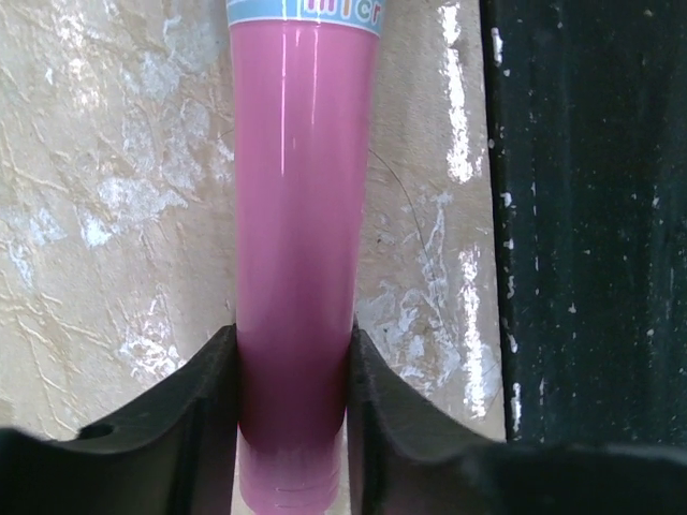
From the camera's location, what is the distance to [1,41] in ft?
0.415

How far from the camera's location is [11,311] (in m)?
0.145

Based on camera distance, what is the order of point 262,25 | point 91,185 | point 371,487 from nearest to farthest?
point 371,487 → point 262,25 → point 91,185

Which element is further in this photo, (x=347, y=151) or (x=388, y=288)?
(x=388, y=288)

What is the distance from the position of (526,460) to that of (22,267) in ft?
0.523

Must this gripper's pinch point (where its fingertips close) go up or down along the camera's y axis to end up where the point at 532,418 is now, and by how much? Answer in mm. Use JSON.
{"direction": "down", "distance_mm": 29}

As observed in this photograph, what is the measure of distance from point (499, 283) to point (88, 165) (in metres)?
0.133

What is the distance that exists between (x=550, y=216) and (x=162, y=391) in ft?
0.387

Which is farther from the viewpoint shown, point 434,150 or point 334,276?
point 434,150

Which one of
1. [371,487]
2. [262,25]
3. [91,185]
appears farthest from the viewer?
[91,185]

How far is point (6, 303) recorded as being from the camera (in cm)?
14.4

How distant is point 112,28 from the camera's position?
0.127m

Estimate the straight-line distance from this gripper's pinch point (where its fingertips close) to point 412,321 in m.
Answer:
0.039

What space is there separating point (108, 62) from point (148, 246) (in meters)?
0.055

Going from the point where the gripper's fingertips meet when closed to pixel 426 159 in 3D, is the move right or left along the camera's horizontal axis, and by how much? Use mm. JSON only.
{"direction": "right", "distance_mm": 41}

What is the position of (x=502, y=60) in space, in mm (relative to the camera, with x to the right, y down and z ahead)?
(45, -55, 132)

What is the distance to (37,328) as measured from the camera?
14.6cm

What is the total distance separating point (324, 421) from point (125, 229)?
3.31 inches

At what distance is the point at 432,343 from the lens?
0.154 m

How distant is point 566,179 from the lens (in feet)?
0.457

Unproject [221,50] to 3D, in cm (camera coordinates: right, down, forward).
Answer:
(-3.5, -5.9, 13.0)

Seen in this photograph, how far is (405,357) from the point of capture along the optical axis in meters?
0.154

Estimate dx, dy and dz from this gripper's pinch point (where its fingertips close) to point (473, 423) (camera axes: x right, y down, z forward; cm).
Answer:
(6.1, 3.2, 1.4)

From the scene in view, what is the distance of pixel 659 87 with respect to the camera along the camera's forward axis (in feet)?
0.435

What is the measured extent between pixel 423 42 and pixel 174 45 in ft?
0.233

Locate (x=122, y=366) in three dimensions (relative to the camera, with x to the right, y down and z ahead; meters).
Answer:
(-0.074, 0.037, 0.151)

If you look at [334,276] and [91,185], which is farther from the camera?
[91,185]
